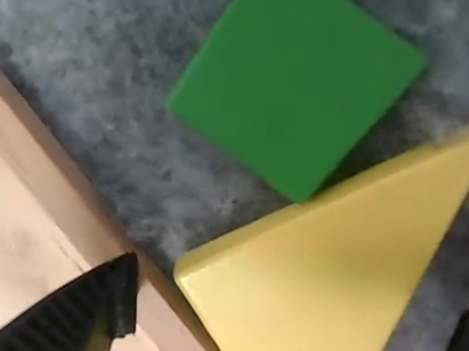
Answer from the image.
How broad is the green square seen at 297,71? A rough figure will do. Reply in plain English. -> About 36 mm, judging by the image.
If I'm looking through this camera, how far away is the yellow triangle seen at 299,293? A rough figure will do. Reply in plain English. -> 122 mm, roughly.
